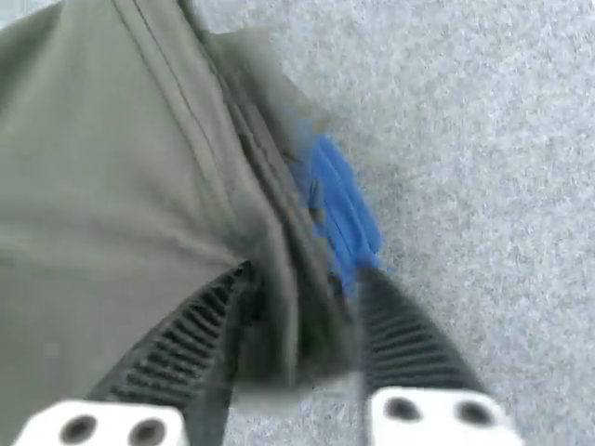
- Pixel (104, 386) closer than pixel (568, 201)? Yes or no?
- yes
- Please estimate how far pixel (549, 421) lies from pixel (438, 31). (in centimetres)
- approximately 24.1 cm
- Distance between pixel (568, 201) and pixel (508, 344) please
(in centimetres)
- approximately 9.6 cm
- How much distance separates the camera from pixel (438, 31)? (in centimetres)
- approximately 25.9 cm
- Please give distance of pixel (335, 127) from pixel (305, 412). (in centimetres)
- approximately 15.8 cm
- How far away does pixel (508, 344) sit from the point where this was shot? (in centimetres)
- approximately 24.7 cm
- Find the depth of pixel (305, 412). (in centimetres)
- approximately 22.7 cm
- Work out how far pixel (549, 421) is from the camera's viewpoint. (in centimetres)
- approximately 24.6 cm
